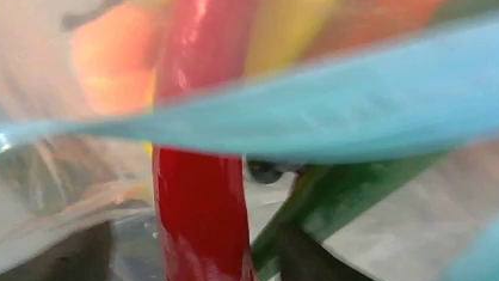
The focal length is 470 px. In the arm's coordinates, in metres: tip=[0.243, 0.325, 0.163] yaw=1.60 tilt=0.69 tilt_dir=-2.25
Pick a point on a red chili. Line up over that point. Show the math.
Red chili: at (197, 187)
Going straight down, the gripper lands at: (191, 227)
Gap right in the picture ≈ 0.006 m
Gap up in the picture ≈ 0.019 m
Picture right, in the arm's axes = (cos(yaw), sin(yaw)) = (cos(1.60), sin(1.60)) = (-0.029, 1.000)
Picture up, in the arm's axes = (-sin(yaw), cos(yaw)) = (-1.000, -0.029)
Move = gap right × picture right + gap up × picture up = 0.006 × (-0.029, 1.000) + 0.019 × (-1.000, -0.029) = (-0.019, 0.005) m
Target = tip + move = (0.243, 0.325) + (-0.019, 0.005) = (0.224, 0.330) m
Distance to move = √((-0.019)² + 0.005²) = 0.01965 m
Lined up before moving (within 0.02 m)? 0.01965 < 0.02, so yes
